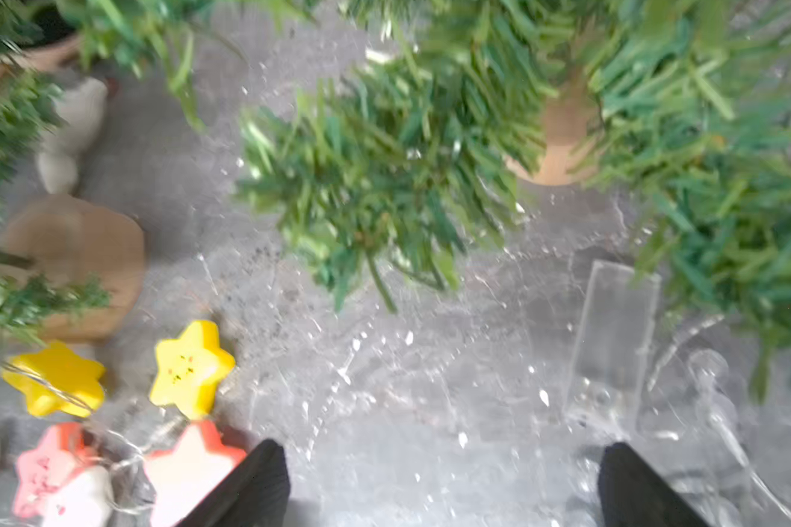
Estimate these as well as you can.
For a student exercise: find the displacement, in the gripper frame, from the fingertips to the pink star near 58,459.
Answer: 275 mm to the left, 174 mm down, 121 mm forward
